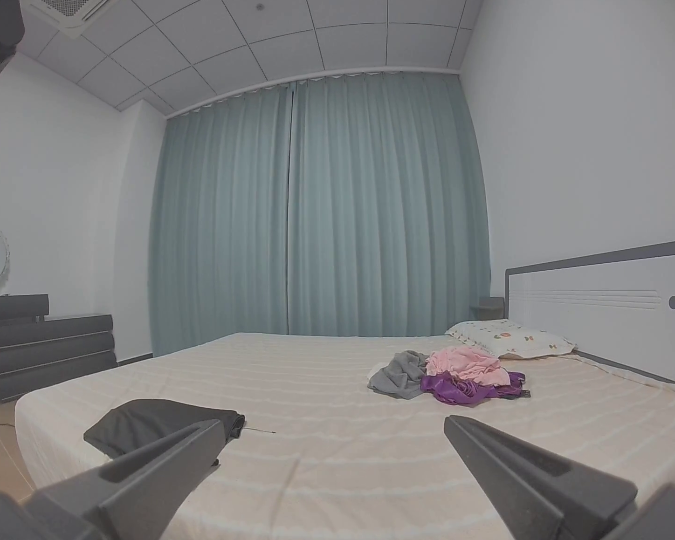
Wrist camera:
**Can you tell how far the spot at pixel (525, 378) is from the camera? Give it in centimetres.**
About 61.9 centimetres

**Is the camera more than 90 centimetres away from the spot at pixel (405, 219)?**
Yes

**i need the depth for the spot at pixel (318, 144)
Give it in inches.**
About 82.5 inches

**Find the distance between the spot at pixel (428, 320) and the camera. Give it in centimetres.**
About 184.6 centimetres

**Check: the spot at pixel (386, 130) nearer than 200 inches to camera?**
Yes

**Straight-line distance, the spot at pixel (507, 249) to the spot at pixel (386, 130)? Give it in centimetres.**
About 141.6 centimetres

